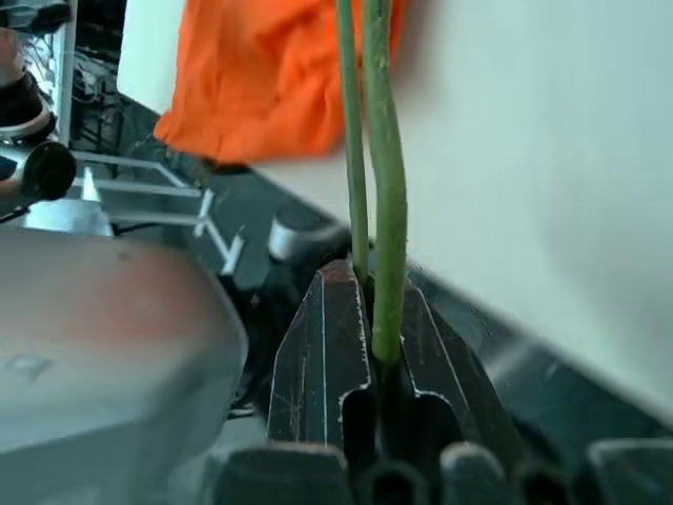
Which is closer: the surface at (x=541, y=75), the surface at (x=145, y=258)?
Answer: surface at (x=541, y=75)
distance camera the surface at (x=530, y=113)
Report lengths in inches. Leave out the unit.
Answer: 6.1
How far off is the surface at (x=391, y=248) from whoever took this picture in inches? Leave out the unit.
Answer: 2.4
How far does the camera sit from the surface at (x=399, y=344) in inches? Leave out the unit.
Answer: 2.5
Looking at this photo, what's the depth of the surface at (x=349, y=283) in inches? Leave out the unit.
Answer: 2.9
